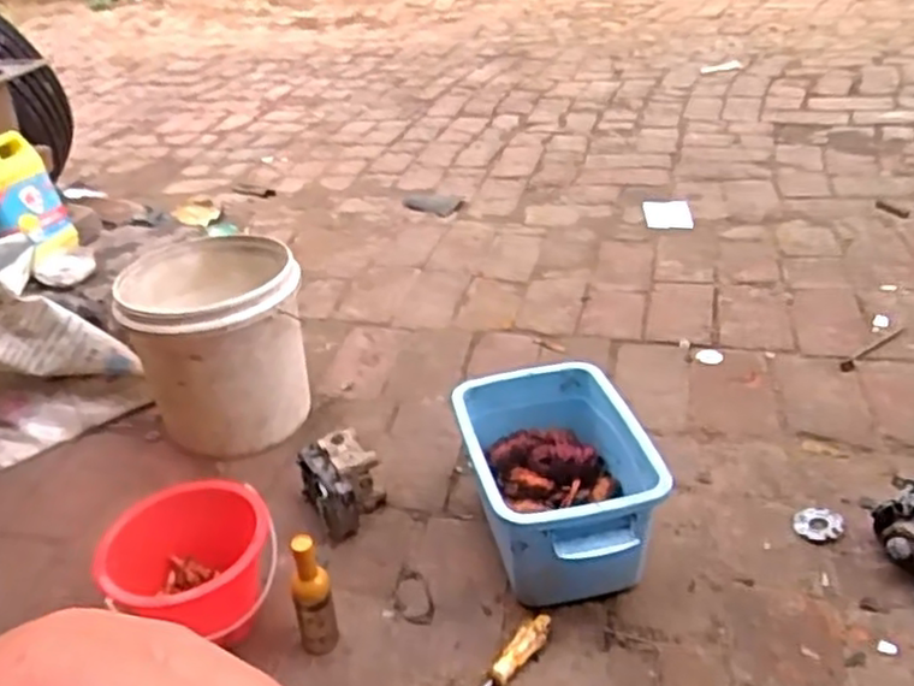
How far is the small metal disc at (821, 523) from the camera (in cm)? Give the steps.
Edges: (791, 525), (844, 525)
Actual size ≈ 6.4 cm
Apparent size = 844 - 791 = 53 px
Focal length ≈ 820 px
Depth = focal length * actual size / apparent size = 820 * 6.4 / 53 = 99.0 cm
